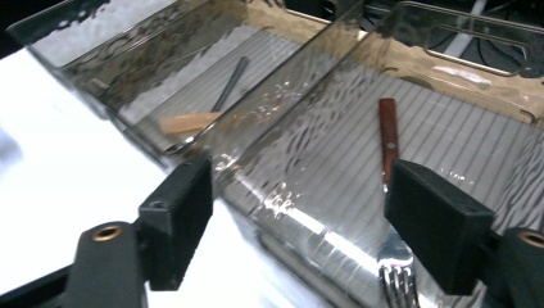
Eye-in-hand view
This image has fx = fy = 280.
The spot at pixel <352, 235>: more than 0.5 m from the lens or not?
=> no
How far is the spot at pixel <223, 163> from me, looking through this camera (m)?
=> ~0.233 m
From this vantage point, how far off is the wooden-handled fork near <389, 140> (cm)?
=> ~25.4 cm
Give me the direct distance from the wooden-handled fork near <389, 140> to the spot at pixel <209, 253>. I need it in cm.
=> ~18.5 cm
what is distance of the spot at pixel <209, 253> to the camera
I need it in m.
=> ~0.223 m
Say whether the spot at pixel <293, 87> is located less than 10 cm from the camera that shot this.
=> no
